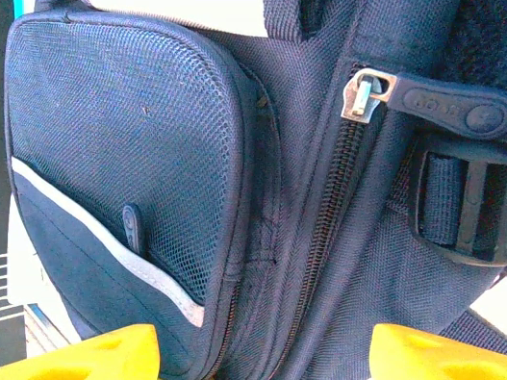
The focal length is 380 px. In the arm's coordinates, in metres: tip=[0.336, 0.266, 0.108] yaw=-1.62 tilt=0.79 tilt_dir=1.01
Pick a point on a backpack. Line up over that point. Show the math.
Backpack: pixel (262, 198)
Spot straight below the gripper: (368, 282)
Offset right in the image ≈ -0.028 m
Offset up in the image ≈ 0.032 m
Image right, in the arm's axes = (cos(yaw), sin(yaw)) = (cos(-1.62), sin(-1.62)) = (-0.049, -0.999)
Image up, in the arm's axes = (-sin(yaw), cos(yaw)) = (0.999, -0.049)
Move = offset right * image right + offset up * image up = -0.028 * (-0.049, -0.999) + 0.032 * (0.999, -0.049) = (0.033, 0.026) m
Goal = tip + move = (0.336, 0.266) + (0.033, 0.026) = (0.369, 0.292) m
Distance to move = sqrt(0.033^2 + 0.026^2) = 0.042 m
Lined up before moving (within 0.02 m)? 0.042 >= 0.02, so no
